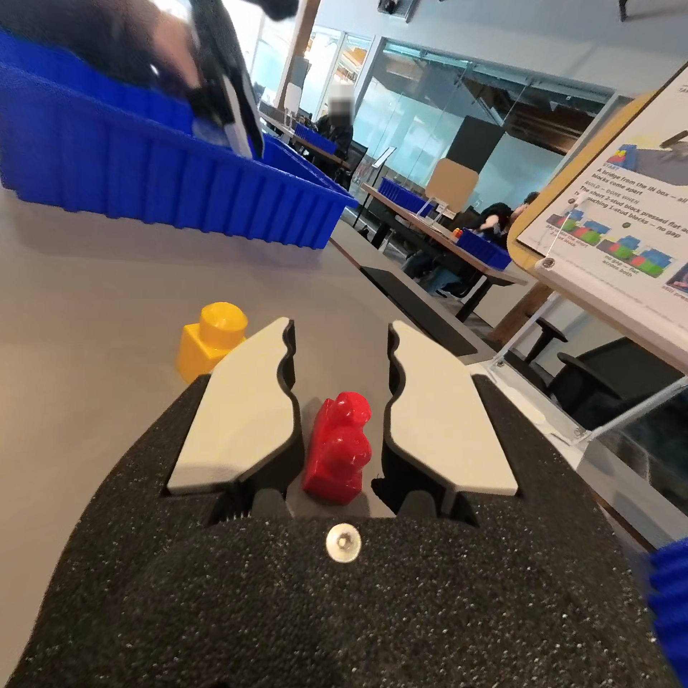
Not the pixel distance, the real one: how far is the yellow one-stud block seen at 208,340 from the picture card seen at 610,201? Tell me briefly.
The distance is about 43.8 cm.
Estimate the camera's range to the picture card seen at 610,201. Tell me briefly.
That's 32.3 cm.
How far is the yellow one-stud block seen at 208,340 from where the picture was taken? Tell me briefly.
It's 17.2 cm away.
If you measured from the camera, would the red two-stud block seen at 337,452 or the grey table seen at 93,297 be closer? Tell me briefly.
The red two-stud block, it seems.
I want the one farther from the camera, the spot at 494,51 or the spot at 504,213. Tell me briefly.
The spot at 494,51 lies farther out.
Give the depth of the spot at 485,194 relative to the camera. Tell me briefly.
Estimated at 379.7 cm.
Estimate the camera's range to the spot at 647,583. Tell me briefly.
Maybe 24.9 cm.
